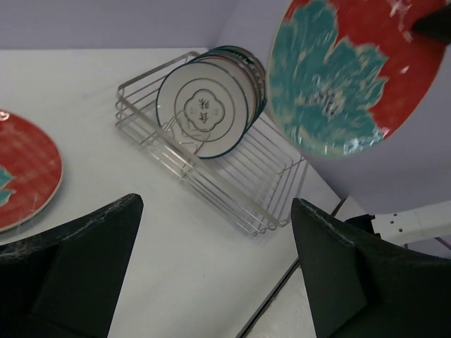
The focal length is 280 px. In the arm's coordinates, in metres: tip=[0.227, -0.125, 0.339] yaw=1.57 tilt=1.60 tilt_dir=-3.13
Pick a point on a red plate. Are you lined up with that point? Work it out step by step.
Red plate: pixel (30, 158)
Going straight down, the gripper lands at: (99, 325)
Offset right in the picture ≈ -0.167 m
Offset up in the picture ≈ 0.201 m
Picture right, in the arm's axes = (cos(yaw), sin(yaw)) = (cos(1.57), sin(1.57)) = (0.001, 1.000)
Picture up, in the arm's axes = (-sin(yaw), cos(yaw)) = (-1.000, 0.001)
Move = offset right × picture right + offset up × picture up = -0.167 × (0.001, 1.000) + 0.201 × (-1.000, 0.001) = (-0.201, -0.167) m
Target = tip + move = (0.227, -0.125) + (-0.201, -0.167) = (0.026, -0.292) m
Distance to move = √((-0.201)² + (-0.167)²) = 0.261 m
Lined up (within 0.02 m)? 0.261 ≥ 0.02, so no
